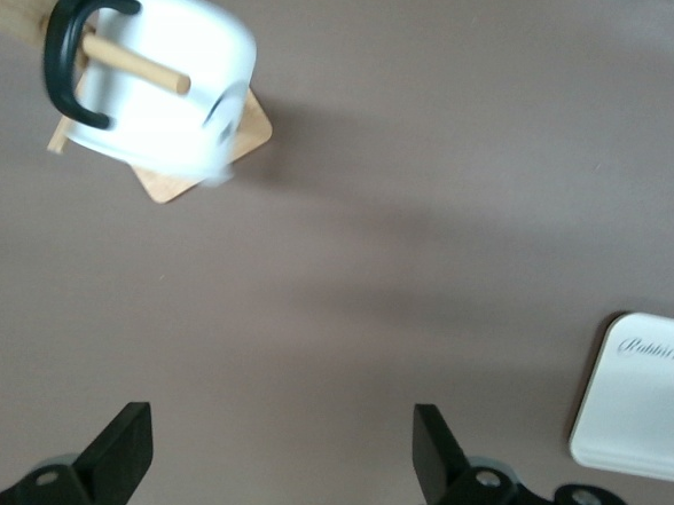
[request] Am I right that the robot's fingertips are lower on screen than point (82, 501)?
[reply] No.
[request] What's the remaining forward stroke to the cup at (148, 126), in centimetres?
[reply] About 7.7 centimetres.
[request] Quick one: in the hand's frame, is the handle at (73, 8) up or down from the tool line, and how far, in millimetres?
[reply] Up by 172 millimetres.
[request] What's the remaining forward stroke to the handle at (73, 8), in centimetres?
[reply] About 5.0 centimetres.
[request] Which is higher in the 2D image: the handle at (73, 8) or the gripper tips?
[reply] The handle at (73, 8).
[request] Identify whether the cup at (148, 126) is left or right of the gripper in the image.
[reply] Left.
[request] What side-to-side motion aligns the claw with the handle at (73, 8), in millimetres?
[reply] Left by 97 millimetres.
